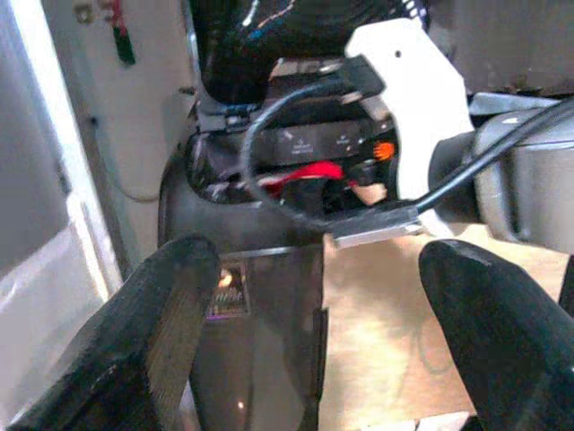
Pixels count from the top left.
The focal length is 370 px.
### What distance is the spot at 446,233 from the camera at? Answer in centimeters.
18.0

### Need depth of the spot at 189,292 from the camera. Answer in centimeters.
8.0

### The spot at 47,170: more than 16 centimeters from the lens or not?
Yes

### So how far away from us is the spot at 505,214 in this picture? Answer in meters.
0.154

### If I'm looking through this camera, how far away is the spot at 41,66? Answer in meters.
0.288

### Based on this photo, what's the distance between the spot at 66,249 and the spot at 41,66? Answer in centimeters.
14.8

